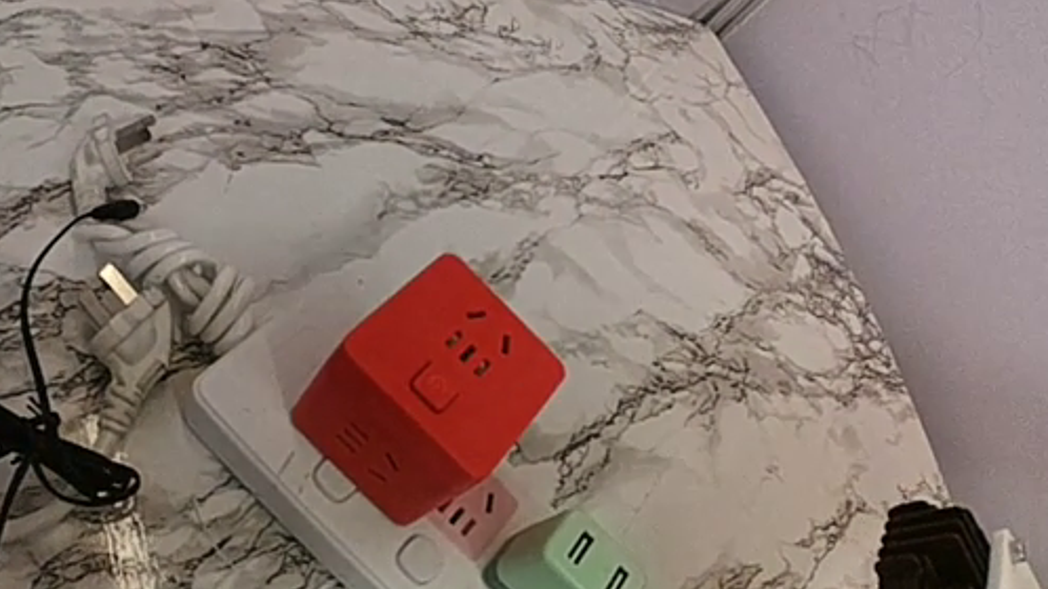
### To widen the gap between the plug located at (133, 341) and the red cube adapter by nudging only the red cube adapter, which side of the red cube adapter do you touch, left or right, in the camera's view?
left

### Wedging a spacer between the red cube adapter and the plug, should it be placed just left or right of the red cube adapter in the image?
left

